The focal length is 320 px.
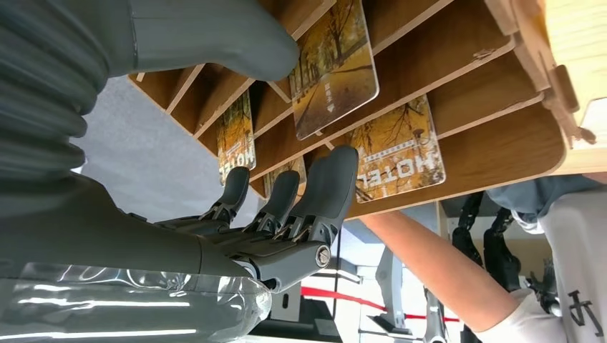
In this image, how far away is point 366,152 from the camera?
0.592 feet

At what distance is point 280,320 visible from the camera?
0.997 metres

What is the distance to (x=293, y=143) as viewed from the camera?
8.12 inches

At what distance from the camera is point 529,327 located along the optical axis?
0.504 metres

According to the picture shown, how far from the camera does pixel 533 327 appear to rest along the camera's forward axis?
19.85 inches
